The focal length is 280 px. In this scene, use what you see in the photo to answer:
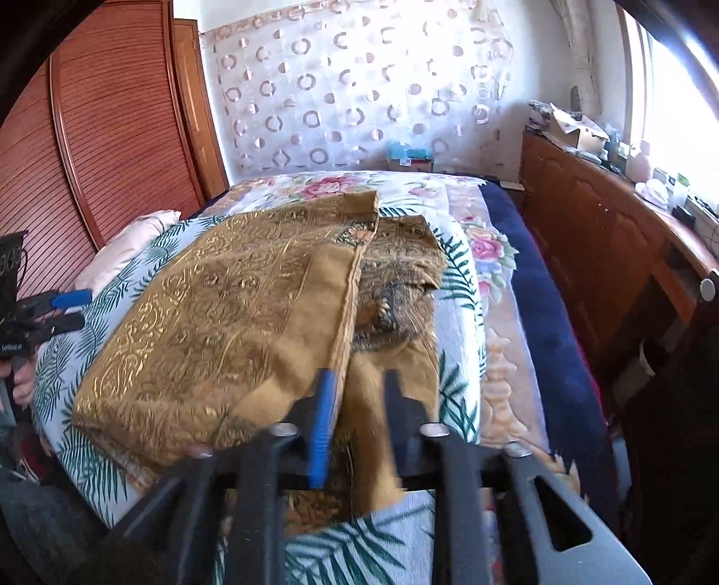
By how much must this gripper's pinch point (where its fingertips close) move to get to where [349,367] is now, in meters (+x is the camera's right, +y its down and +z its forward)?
(-0.006, 0.002, 0.048)

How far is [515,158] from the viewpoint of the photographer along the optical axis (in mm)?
1585

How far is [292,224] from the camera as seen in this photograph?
13.74 inches

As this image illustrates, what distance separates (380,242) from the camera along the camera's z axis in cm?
28.9

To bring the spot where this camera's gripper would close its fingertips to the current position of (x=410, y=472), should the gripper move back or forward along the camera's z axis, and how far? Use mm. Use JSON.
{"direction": "back", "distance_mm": 64}

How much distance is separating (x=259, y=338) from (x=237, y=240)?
19.0 cm

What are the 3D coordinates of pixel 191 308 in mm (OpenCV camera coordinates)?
(-159, 0, 237)

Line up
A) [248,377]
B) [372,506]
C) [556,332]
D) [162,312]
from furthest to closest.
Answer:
1. [556,332]
2. [162,312]
3. [248,377]
4. [372,506]

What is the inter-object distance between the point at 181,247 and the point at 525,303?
70.7 cm

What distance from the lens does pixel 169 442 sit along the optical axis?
0.136 meters

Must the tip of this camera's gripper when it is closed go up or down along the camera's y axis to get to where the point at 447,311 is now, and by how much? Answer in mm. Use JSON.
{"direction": "up", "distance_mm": 34}

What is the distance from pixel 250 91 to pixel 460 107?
154.9 centimetres

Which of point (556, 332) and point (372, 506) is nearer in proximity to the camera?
point (372, 506)

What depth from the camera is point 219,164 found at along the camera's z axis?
1966mm

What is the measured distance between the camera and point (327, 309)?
215mm

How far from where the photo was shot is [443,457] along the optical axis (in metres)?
0.065

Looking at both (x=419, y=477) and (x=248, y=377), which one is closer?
(x=419, y=477)

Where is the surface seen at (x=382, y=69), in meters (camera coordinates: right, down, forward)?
(0.172, -1.606, 1.378)

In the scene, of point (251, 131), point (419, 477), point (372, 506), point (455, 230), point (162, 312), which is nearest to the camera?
point (419, 477)

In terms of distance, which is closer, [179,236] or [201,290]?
[201,290]

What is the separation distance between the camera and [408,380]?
0.160 m

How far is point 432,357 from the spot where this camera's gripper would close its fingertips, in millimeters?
63

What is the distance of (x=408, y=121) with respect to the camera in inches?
63.81

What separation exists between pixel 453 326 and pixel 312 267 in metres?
0.137

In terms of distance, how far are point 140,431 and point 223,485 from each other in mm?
142

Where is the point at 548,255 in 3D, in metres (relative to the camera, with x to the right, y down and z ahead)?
(1.111, -0.306, 1.332)

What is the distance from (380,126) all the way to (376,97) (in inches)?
8.87
